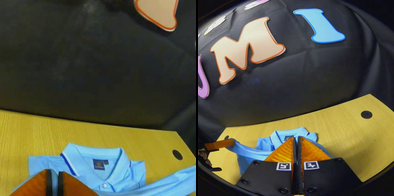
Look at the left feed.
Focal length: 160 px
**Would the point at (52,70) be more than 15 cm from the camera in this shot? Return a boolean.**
true

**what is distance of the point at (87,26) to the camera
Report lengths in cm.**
25.3 cm.

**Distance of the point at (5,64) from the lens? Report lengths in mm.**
That's 240 mm.

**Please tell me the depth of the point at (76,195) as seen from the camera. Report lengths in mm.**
About 91 mm.

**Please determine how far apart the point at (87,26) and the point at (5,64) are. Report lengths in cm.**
It comes to 16.4 cm.

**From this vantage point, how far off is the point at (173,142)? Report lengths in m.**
Estimated at 0.516 m.

